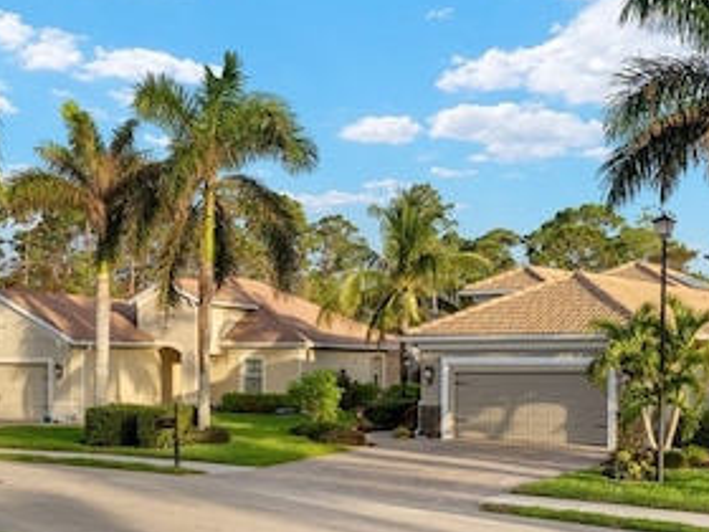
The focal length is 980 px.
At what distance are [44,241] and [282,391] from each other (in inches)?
1337

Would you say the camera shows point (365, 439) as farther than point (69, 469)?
Yes

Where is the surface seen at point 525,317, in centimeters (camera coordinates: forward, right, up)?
(2576, 445, -138)

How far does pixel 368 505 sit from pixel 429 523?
5.90ft

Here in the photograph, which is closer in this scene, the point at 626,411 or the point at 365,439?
the point at 626,411

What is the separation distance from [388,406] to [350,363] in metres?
9.96

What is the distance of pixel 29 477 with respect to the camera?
18.1 meters

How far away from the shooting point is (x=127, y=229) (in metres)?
24.3

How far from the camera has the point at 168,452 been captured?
22.5 meters

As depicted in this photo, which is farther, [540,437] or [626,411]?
[540,437]

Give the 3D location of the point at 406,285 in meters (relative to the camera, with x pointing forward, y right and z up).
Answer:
(33.26, 1.73, -0.67)

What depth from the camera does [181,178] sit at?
905 inches

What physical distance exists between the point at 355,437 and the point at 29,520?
42.5 feet

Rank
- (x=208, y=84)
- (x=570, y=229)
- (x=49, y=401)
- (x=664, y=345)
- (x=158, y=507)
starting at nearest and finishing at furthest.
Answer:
1. (x=158, y=507)
2. (x=664, y=345)
3. (x=208, y=84)
4. (x=49, y=401)
5. (x=570, y=229)

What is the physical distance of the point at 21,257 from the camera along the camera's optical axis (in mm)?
65210

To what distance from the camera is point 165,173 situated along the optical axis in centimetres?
2326

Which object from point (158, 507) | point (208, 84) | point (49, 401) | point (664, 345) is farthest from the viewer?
point (49, 401)

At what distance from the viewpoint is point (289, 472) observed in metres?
19.3

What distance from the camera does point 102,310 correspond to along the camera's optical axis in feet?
91.6

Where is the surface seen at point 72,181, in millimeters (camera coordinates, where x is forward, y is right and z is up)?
(27076, -7839, 2330)

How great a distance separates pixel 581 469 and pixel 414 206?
15.8 metres

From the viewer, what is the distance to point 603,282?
27.9m

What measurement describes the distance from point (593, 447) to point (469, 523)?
37.7 feet
